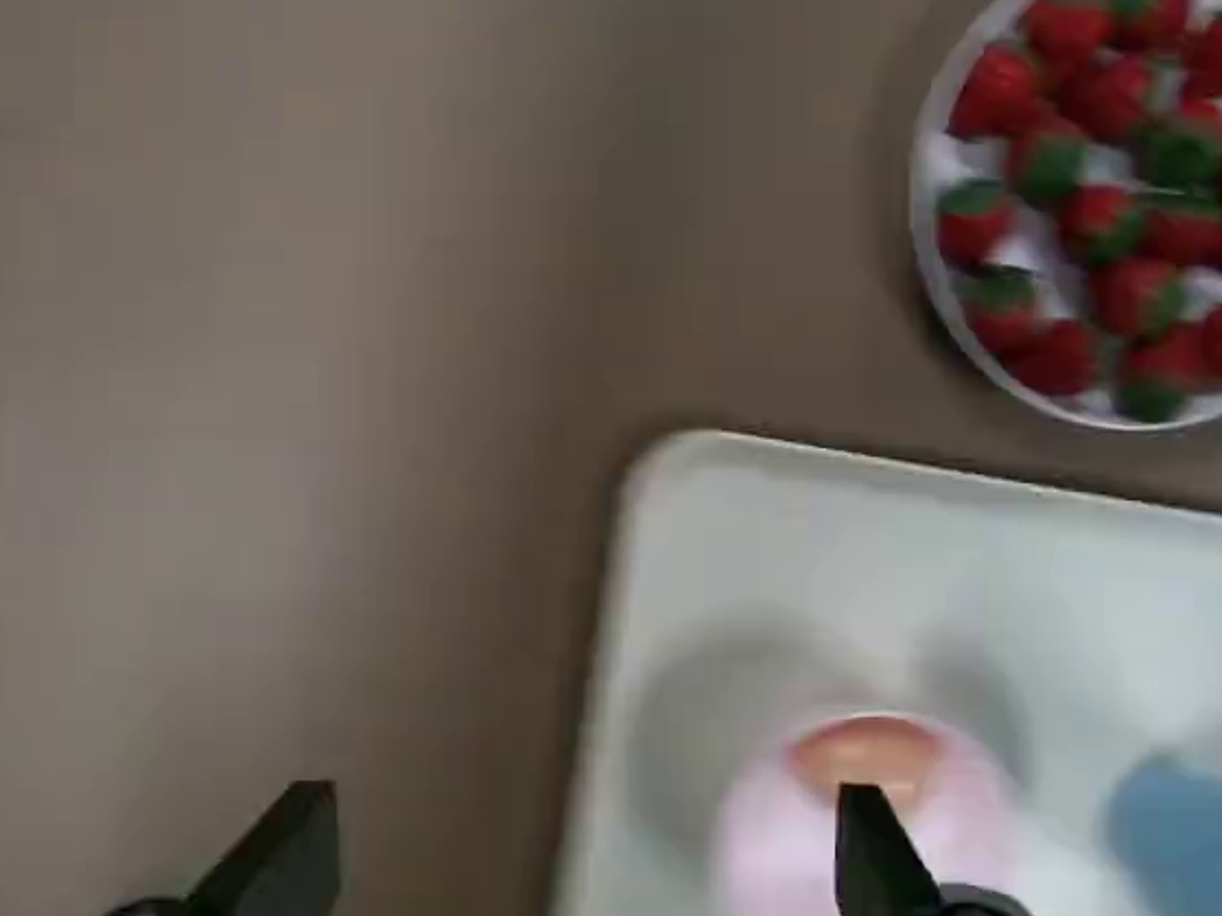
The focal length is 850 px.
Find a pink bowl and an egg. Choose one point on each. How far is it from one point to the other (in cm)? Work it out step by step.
Pink bowl: pixel (809, 858), depth ≈ 36.0 cm
Egg: pixel (871, 755), depth ≈ 35.3 cm
Offset in the image plane ≈ 5.2 cm
Depth offset = 36.0 - 35.3 = 0.7 cm
Distance = sqrt(offset in the image plane^2 + depth offset^2) = sqrt(5.2^2 + 0.7^2) = 5.2 cm
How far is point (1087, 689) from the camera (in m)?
0.364
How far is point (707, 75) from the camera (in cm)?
32.8
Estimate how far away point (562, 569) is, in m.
0.346
